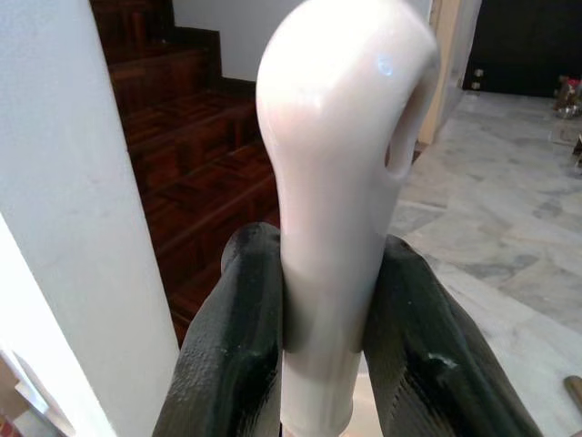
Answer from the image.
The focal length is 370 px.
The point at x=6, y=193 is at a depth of 33 centimetres.
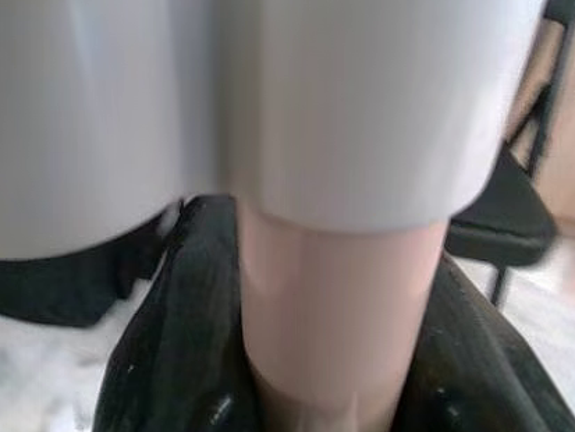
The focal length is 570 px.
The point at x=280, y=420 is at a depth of 6 centimetres.
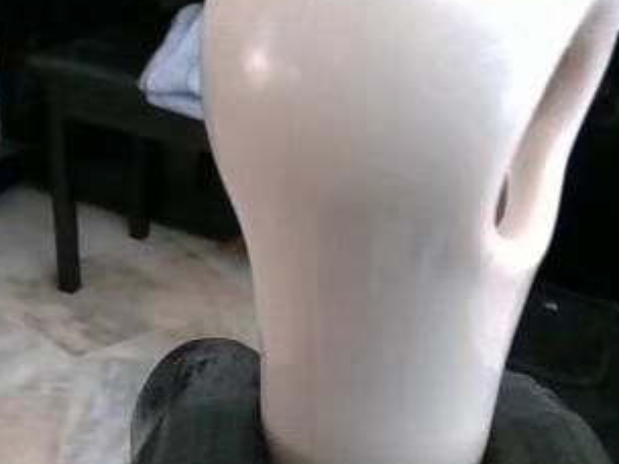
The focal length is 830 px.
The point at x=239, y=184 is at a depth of 6 centimetres.
